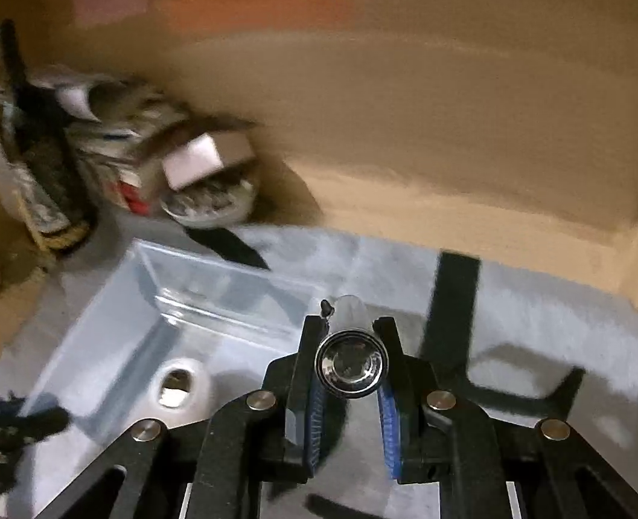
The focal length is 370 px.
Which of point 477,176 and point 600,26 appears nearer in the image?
point 600,26

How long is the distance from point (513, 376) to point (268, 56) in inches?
14.52

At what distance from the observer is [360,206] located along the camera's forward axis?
16.32 inches

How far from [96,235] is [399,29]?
37.0 centimetres

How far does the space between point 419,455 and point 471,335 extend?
249 millimetres

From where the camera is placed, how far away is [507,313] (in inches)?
11.66

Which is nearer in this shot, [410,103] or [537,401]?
[537,401]

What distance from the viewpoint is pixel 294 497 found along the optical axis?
0.688ft

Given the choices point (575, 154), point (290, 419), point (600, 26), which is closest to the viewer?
point (290, 419)

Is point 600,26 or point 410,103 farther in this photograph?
point 410,103

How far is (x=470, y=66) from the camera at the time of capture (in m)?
0.272

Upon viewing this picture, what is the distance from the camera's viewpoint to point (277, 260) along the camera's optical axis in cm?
36.7

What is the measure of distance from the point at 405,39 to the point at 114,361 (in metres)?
0.380

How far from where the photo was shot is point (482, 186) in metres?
0.345

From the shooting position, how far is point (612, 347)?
237 millimetres

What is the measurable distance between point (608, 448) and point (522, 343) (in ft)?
0.405

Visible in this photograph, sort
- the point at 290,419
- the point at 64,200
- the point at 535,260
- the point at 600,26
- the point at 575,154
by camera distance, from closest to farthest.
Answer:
the point at 290,419
the point at 600,26
the point at 575,154
the point at 64,200
the point at 535,260

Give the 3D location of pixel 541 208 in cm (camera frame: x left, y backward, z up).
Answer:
(-23.0, -33.4, 5.0)

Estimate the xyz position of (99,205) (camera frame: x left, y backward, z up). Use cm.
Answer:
(25.6, -37.4, 5.8)

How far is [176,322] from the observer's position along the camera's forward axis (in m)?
0.316

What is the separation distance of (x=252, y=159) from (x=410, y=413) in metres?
0.384

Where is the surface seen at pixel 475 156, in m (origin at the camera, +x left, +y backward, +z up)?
(-0.152, -0.328, 0.099)

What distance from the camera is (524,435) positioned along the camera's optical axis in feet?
0.219
